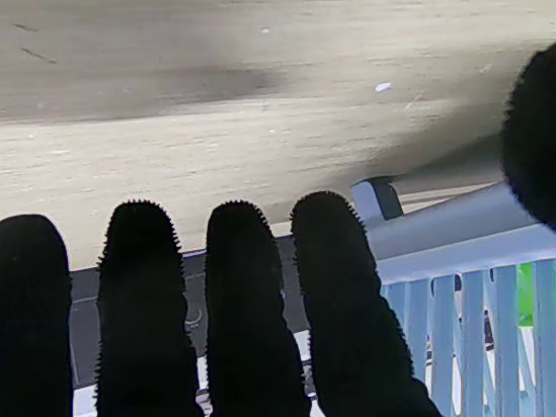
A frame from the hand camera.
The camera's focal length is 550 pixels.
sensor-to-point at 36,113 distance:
6.0in
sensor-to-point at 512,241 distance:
9.4in
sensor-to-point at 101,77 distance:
5.6in
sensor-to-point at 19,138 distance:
6.5in
